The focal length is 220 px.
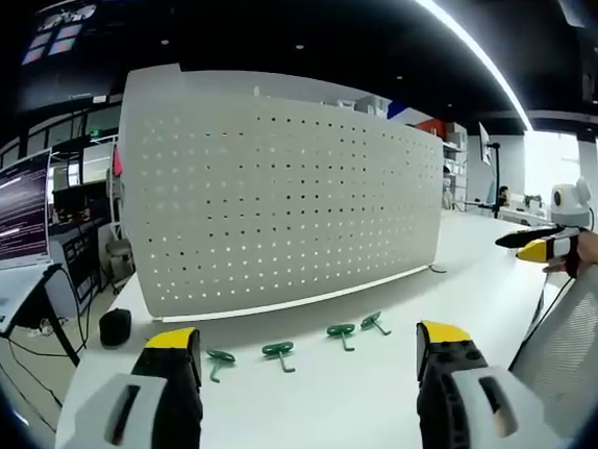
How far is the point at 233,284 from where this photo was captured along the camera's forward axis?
0.352 metres

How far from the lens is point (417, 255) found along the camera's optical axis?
1.707 feet

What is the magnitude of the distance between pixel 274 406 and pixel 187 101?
0.424 meters

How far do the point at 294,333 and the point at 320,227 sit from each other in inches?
7.41

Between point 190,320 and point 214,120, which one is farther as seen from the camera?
point 190,320

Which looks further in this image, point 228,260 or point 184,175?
point 228,260

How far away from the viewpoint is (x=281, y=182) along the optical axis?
1.150 feet

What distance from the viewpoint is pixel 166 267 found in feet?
0.996

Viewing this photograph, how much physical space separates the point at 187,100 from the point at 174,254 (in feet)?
0.790

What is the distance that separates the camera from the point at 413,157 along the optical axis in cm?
45.1

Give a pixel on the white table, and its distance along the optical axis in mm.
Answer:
[314, 410], 175 mm

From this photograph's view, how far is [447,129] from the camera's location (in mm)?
3932

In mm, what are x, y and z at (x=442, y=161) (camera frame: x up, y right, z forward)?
(176, 397, 501)

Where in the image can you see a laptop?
(14, 218)

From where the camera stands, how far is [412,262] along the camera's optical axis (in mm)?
515

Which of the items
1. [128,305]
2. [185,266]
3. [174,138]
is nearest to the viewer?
[174,138]

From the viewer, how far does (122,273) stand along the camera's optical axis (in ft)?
5.206

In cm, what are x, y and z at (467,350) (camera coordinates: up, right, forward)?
(-5.4, 7.2, 6.2)

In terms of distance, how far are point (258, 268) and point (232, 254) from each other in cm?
5.1
